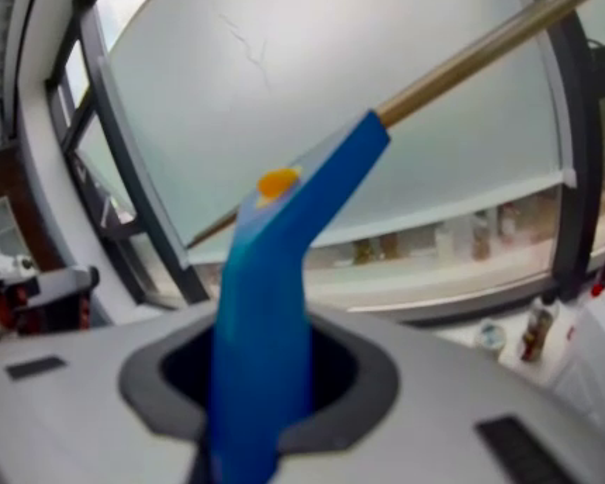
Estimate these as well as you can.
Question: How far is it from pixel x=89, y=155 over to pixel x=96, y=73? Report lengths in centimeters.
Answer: 84.3 cm

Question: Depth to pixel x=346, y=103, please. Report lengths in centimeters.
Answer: 50.2 cm

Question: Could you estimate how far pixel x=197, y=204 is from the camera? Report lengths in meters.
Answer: 0.846 m

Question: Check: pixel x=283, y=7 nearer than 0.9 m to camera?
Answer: yes

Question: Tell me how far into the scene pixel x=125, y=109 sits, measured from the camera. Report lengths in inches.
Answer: 26.8 in

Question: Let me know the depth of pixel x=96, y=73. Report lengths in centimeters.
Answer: 52.8 cm

